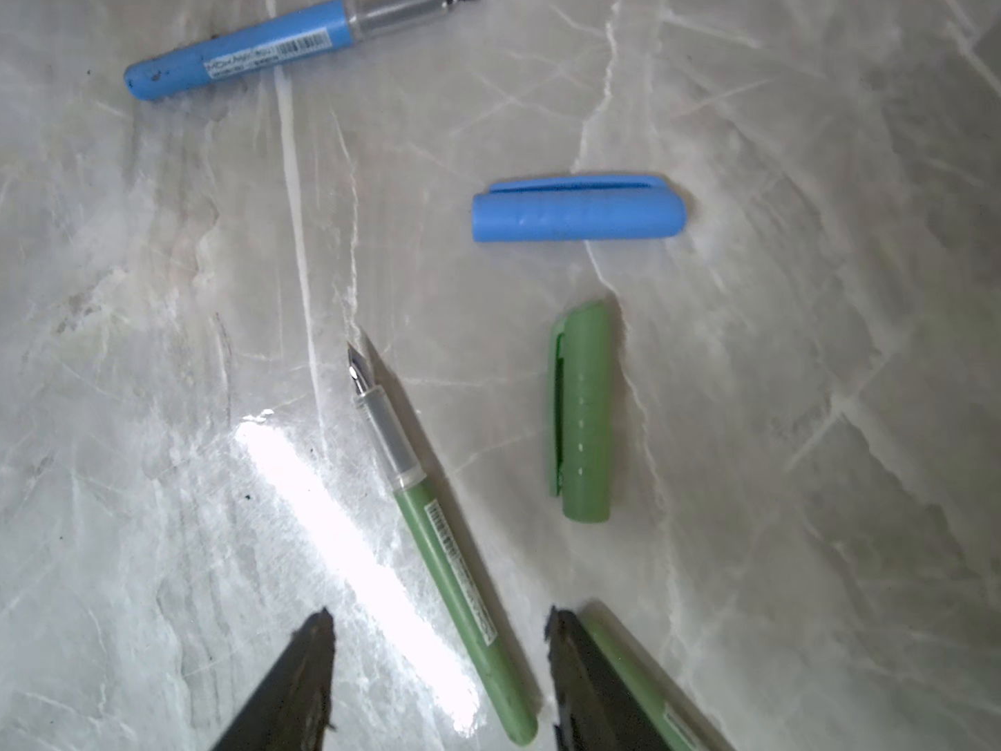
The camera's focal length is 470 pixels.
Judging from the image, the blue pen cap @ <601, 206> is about 5.8 centimetres long.
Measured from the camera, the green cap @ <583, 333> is 13.2 centimetres away.
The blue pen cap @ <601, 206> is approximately 1.8 centimetres in width.
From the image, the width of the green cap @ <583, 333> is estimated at 1.7 centimetres.
